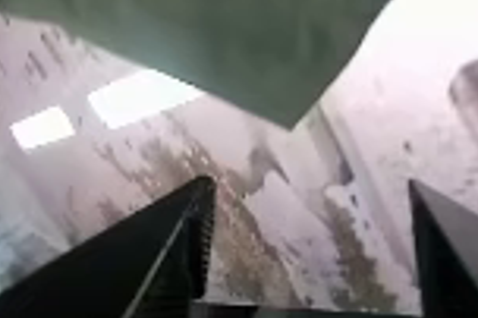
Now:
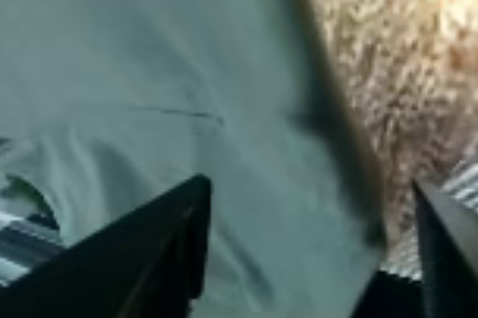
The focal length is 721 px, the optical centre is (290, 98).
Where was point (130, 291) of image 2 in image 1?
on the gripper
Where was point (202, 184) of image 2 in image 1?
on the gripper
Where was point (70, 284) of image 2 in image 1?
on the gripper
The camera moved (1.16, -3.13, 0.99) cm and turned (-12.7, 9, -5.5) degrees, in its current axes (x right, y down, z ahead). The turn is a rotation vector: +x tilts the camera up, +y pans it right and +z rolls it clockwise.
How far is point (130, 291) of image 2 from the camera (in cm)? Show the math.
Same point in image 1: it moves with the camera, so can't triangulate
Depth by eye ≈ 11.6 cm
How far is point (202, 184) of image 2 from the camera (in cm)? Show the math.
Same point in image 1: it moves with the camera, so can't triangulate
Depth by eye ≈ 16.1 cm
